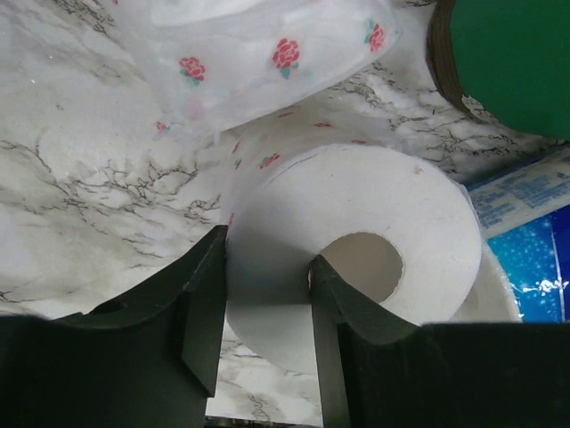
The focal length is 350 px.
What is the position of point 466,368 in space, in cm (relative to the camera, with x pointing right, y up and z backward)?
(1.7, -1.4, -3.3)

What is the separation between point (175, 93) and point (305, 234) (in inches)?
2.77

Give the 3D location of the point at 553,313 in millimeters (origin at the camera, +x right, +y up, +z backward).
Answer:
(141, -50, -183)

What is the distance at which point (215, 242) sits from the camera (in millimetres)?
126

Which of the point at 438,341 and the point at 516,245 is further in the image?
the point at 516,245

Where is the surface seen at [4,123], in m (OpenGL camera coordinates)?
(-0.166, 0.056, -0.203)

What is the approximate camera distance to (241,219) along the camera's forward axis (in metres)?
0.126

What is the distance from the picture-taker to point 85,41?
0.192 metres

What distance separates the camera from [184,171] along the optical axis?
22.9 cm

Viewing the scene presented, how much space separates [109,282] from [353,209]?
0.204 m

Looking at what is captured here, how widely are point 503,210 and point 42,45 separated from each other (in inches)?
10.75

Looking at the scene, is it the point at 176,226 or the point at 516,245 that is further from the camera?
the point at 176,226

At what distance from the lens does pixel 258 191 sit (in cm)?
12.3

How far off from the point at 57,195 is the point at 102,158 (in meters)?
0.040

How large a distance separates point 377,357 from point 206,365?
0.164ft

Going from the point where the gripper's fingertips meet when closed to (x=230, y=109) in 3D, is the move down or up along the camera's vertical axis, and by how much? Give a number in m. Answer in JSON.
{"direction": "up", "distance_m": 0.056}

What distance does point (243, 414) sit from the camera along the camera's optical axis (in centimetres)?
32.7

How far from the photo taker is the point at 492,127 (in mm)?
248

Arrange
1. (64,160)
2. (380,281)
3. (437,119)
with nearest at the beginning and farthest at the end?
(380,281)
(64,160)
(437,119)

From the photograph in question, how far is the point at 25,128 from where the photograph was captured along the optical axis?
20.5 cm

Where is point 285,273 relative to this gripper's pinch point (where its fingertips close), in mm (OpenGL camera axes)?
(6, -3, 13)

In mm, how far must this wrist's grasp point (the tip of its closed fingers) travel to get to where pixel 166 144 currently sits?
120

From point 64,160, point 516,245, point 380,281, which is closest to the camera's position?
point 380,281

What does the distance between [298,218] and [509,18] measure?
0.133 meters

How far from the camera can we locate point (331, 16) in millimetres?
111

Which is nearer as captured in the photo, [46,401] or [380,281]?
[46,401]

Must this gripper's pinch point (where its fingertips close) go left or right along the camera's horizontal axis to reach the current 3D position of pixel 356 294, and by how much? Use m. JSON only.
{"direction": "right", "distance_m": 0.026}
